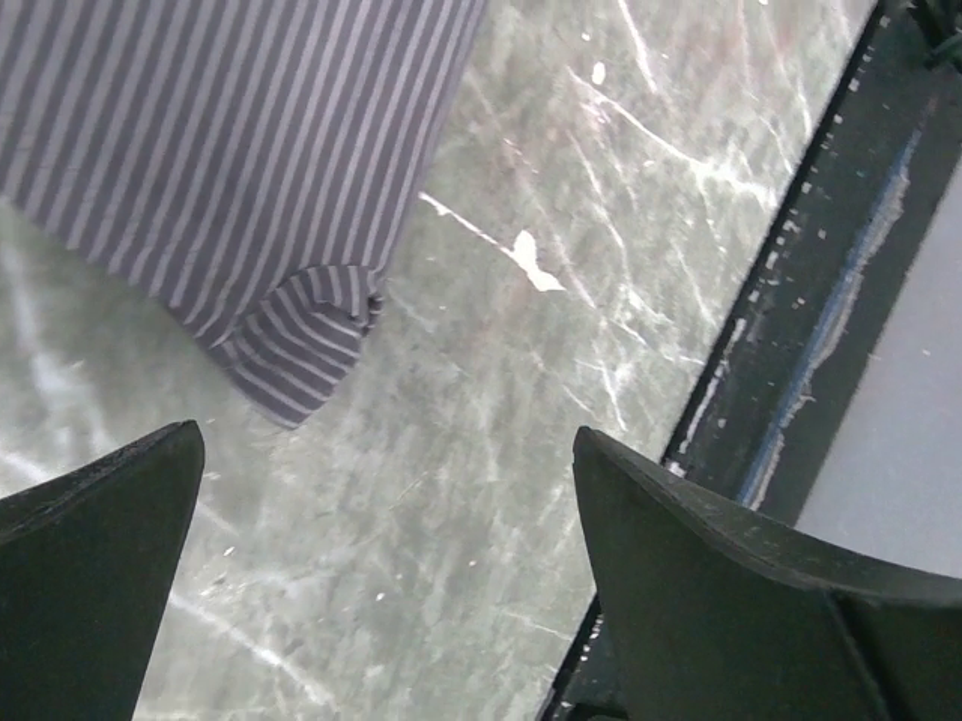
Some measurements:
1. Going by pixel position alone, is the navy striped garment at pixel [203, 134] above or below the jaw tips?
Above.
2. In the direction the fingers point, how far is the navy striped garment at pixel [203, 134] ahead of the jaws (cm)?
10.5 centimetres.
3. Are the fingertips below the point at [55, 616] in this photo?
No.
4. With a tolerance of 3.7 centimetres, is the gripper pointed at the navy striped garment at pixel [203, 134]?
No.
